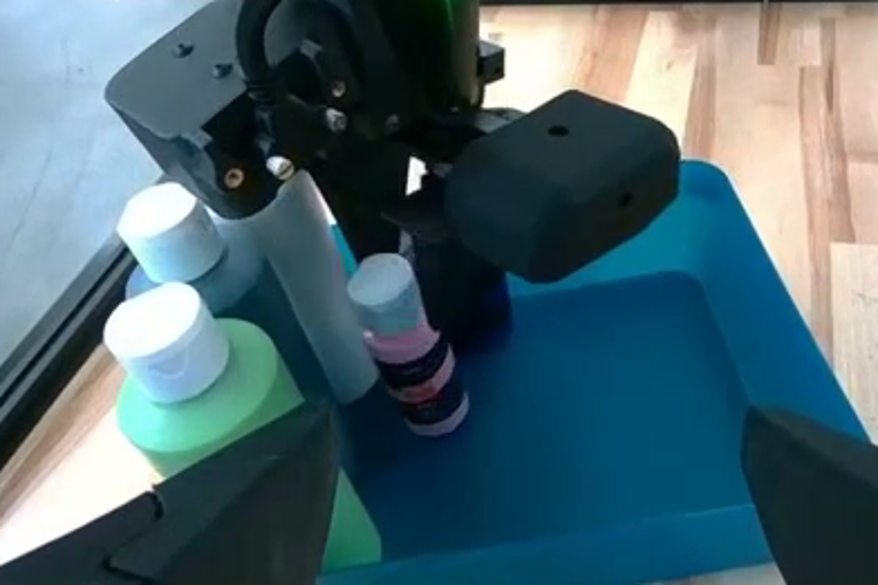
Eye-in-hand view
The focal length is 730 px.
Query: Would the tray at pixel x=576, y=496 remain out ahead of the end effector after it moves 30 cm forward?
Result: no
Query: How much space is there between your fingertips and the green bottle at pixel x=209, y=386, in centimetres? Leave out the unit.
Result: 12.8
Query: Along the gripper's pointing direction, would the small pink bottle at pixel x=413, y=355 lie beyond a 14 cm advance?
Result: yes
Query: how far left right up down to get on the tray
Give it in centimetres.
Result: right: 3.3 and down: 13.2
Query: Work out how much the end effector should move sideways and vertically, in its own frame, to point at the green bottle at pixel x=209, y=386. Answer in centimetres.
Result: left: 8.6 and down: 3.6
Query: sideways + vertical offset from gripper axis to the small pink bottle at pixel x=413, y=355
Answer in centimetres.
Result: left: 3.7 and down: 6.9
